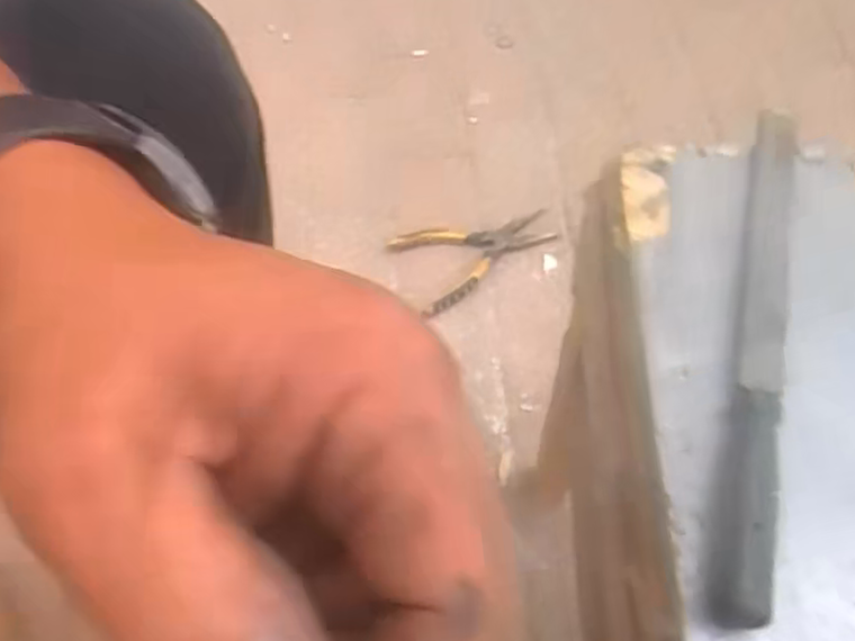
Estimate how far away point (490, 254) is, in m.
0.870
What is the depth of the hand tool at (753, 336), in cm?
29.7
